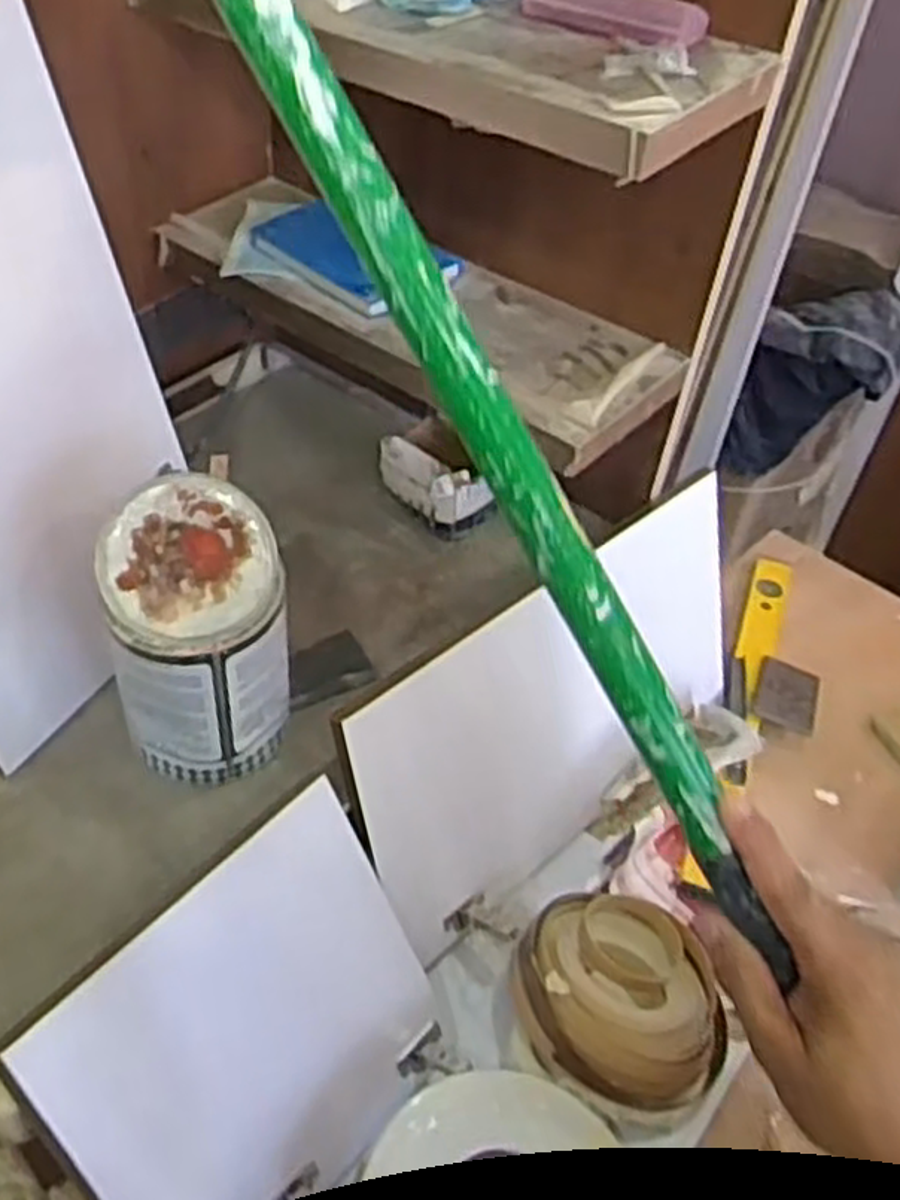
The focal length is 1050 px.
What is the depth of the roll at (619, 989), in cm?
105.4
